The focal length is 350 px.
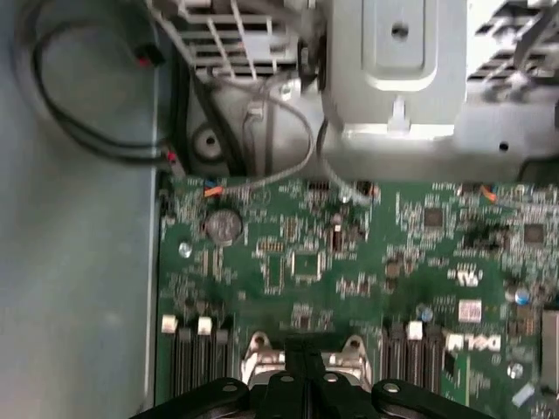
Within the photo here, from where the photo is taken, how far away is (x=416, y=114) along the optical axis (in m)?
0.122

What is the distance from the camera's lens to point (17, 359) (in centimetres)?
10.6

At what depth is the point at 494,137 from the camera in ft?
0.706

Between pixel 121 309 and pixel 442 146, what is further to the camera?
pixel 442 146

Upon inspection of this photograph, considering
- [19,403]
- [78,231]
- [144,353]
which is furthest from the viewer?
[144,353]

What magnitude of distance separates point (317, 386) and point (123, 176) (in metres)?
0.131

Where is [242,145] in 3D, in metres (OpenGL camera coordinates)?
(-0.023, 0.045, -0.225)

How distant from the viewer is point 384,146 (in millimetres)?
218

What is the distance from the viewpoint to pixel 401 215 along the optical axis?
203 mm

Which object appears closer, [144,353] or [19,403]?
[19,403]

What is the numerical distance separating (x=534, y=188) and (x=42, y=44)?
24.5 cm

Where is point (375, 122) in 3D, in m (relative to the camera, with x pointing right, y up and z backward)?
(0.034, 0.033, -0.123)

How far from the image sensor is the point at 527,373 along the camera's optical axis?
0.199 metres

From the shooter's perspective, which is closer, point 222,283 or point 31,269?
point 31,269

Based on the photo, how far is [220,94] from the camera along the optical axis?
0.227 meters

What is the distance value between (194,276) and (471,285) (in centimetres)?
16.4

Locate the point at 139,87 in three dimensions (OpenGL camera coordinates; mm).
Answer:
(-73, 66, -180)

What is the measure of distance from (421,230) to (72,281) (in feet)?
0.586

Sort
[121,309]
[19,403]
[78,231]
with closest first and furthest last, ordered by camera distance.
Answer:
[19,403] < [78,231] < [121,309]

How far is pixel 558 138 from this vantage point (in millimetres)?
213

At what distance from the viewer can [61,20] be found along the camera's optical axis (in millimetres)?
114

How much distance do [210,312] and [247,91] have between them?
0.461ft

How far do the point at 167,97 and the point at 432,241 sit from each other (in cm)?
18.4
